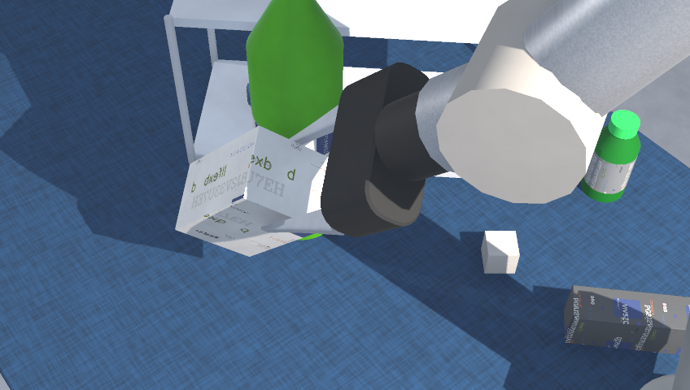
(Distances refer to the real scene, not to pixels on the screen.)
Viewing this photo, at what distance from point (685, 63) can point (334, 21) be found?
150.6cm

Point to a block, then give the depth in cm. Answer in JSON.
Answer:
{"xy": [500, 252], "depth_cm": 92.4}

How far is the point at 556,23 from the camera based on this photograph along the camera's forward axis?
0.51 meters

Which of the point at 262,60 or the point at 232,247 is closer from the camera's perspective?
the point at 262,60

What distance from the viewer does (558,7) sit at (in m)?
0.51

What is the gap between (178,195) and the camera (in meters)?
1.01

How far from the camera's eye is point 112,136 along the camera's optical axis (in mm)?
1064

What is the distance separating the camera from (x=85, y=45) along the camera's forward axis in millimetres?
1167

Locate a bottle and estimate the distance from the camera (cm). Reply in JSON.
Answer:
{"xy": [613, 158], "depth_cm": 95.7}

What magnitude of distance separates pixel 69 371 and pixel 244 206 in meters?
0.26

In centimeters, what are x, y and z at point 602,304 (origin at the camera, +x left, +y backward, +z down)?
(-24.6, -86.9, 10.4)

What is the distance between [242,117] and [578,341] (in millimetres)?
458

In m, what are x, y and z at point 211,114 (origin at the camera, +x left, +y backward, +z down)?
(0.158, -1.074, -0.094)

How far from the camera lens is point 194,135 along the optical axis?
1067mm

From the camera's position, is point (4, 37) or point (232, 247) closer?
point (232, 247)

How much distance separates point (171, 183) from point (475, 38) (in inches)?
14.82

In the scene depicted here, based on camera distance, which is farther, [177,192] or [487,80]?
[177,192]

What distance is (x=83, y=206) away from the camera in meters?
0.99

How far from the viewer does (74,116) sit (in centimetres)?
108.4
